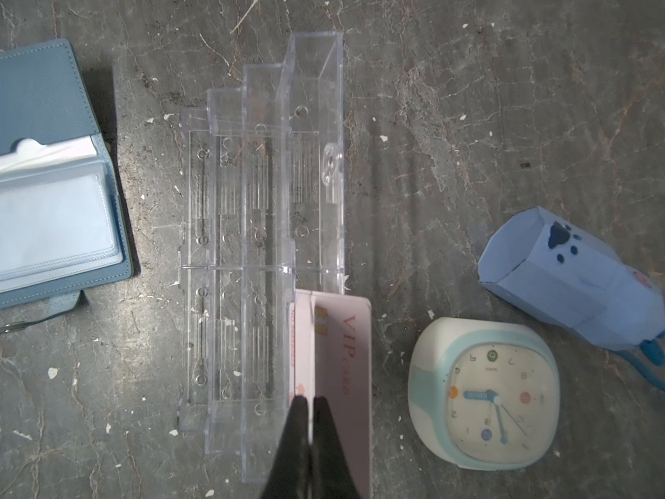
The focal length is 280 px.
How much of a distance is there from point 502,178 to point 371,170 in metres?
0.110

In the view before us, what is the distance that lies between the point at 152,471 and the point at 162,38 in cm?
30.8

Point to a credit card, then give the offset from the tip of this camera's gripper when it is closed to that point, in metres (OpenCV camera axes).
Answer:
[345, 367], offset (0.014, -0.005, 0.022)

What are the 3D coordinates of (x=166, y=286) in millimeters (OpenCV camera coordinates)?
(-126, 26, 202)

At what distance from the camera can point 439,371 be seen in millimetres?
193

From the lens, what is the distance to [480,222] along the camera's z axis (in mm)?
240

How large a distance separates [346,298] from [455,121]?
19.4 cm

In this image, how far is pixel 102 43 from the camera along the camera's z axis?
200 millimetres

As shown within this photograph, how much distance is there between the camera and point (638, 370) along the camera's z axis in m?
0.232

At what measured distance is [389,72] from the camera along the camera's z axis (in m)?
0.232

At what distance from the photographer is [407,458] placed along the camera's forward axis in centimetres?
22.6

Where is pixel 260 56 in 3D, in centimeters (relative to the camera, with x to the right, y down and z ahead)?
(-5.8, -14.3, 21.8)

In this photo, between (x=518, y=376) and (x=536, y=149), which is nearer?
(x=518, y=376)

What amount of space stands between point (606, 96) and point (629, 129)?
0.110ft

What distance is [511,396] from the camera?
0.208 metres

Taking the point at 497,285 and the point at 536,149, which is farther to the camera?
the point at 536,149

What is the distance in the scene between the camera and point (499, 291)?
20.9 cm

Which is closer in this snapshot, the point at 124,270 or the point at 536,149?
the point at 124,270
